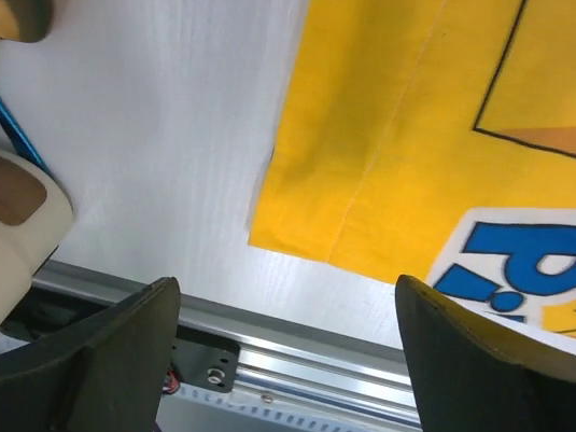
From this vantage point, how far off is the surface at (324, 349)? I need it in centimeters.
~29.3 cm

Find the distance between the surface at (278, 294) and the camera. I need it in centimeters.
~25.9 cm

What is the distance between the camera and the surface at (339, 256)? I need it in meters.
~0.224 m

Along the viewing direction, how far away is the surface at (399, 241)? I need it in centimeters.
~20.9 cm

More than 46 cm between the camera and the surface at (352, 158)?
no

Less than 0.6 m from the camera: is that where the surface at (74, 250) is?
yes

